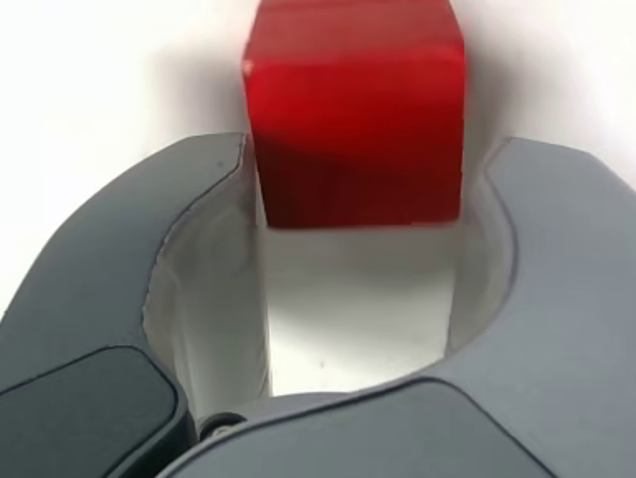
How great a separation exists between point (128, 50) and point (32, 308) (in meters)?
0.093

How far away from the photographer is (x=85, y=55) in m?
0.157

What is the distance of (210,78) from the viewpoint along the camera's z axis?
0.160 m

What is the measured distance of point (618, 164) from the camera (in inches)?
6.78

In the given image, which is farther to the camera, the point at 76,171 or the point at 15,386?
the point at 76,171

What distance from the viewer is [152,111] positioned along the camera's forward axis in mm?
167

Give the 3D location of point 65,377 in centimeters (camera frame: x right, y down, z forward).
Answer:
(-3.0, 1.6, 7.3)

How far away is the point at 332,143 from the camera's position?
0.122 m

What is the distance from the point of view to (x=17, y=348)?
7.7cm

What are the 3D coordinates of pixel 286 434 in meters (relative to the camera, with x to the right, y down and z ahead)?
(-0.003, 0.019, 0.063)

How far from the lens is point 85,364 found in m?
0.075

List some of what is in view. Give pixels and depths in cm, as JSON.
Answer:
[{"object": "small solid-red cube", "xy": [360, 116], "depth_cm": 11.9}]

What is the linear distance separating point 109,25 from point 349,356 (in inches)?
5.18

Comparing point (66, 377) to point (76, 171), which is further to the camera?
point (76, 171)

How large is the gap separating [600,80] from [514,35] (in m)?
0.024

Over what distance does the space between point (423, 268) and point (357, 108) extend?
0.089 metres

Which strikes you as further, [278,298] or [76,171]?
[278,298]

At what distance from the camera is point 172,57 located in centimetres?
15.7
